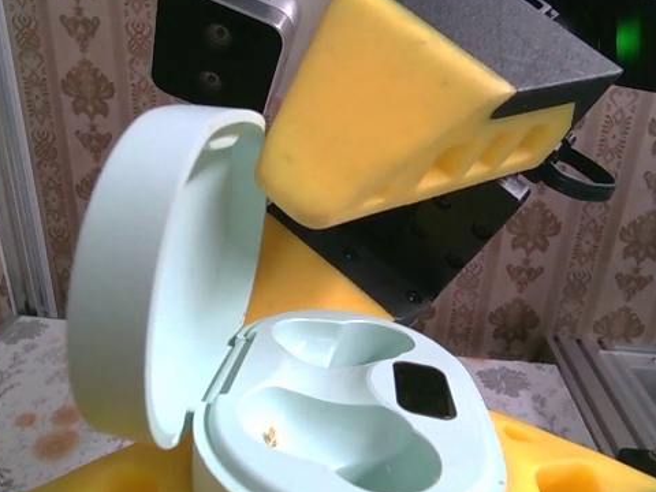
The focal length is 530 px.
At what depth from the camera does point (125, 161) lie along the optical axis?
0.063 meters

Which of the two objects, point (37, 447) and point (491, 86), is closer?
point (491, 86)

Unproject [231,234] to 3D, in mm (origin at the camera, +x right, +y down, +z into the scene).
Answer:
(-18, -2, 101)

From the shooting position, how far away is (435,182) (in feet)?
0.308

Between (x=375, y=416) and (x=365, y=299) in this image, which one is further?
(x=365, y=299)

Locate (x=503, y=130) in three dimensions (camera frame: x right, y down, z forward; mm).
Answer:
(30, -20, 90)

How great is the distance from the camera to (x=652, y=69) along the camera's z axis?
20.0 centimetres

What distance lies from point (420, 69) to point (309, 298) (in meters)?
0.098

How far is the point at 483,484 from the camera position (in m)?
0.064

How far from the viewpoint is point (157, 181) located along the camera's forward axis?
2.44 inches

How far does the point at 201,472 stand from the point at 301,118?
0.053 metres

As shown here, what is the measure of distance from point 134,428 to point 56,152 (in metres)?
0.725

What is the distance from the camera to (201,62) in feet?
0.575

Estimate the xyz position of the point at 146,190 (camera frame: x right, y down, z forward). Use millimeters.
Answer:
(-21, -6, 61)

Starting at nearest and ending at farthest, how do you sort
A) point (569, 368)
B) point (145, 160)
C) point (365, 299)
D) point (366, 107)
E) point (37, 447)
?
point (145, 160) < point (366, 107) < point (365, 299) < point (37, 447) < point (569, 368)

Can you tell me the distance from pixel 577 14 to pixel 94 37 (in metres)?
0.586

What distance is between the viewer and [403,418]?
71 mm

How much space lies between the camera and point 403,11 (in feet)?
0.275

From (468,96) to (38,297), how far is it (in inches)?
31.83

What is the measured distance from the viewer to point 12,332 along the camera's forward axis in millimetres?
677

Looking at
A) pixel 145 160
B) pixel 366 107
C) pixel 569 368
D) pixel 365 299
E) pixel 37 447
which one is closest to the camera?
pixel 145 160

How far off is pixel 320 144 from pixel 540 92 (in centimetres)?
3.7

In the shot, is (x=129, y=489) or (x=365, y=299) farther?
(x=365, y=299)
